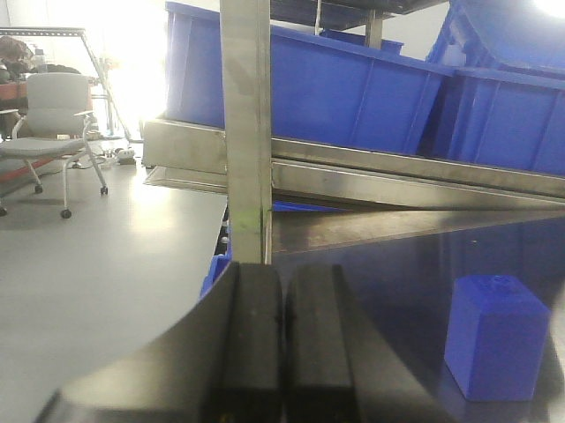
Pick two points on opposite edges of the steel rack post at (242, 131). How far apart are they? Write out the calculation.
Physical span: about 6.2 cm
Edges: (225, 132), (270, 131)
Span in pixels = sqrt((270 - 225)^2 + (132 - 131)^2) = 45 px
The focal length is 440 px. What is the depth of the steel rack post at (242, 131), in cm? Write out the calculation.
Depth = focal length * physical span / span in pixels = 440 * 6.2 / 45 = 60.6 cm
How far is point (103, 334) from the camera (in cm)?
149.7
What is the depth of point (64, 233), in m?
2.31
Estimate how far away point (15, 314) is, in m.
1.61
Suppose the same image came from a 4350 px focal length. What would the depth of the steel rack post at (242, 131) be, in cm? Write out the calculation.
Depth = focal length * physical span / span in pixels = 4350 * 6.2 / 45 = 599.3 cm
